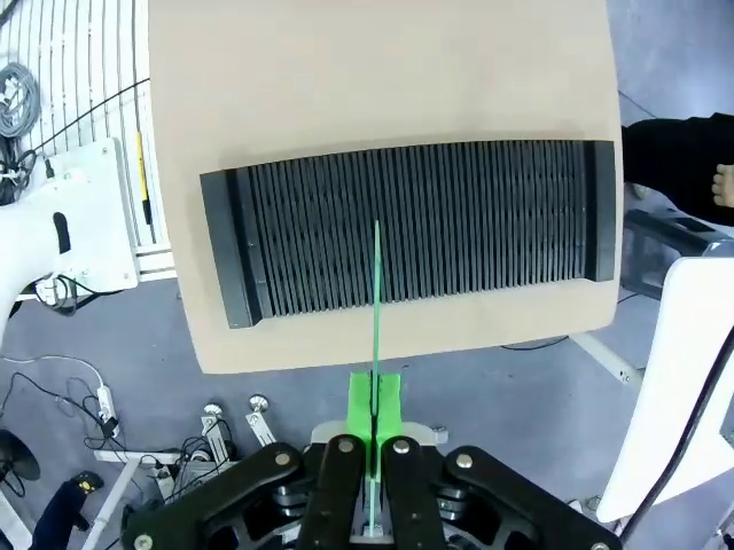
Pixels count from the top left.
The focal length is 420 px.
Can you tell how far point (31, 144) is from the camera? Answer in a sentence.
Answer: It's roughly 523 millimetres from the lens.
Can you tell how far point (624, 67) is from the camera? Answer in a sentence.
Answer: It's roughly 1268 millimetres from the lens.
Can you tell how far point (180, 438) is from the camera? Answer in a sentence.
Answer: It's roughly 1586 millimetres from the lens.
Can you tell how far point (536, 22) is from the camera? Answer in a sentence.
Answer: It's roughly 410 millimetres from the lens.
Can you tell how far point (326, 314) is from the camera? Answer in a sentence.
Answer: It's roughly 504 millimetres from the lens.
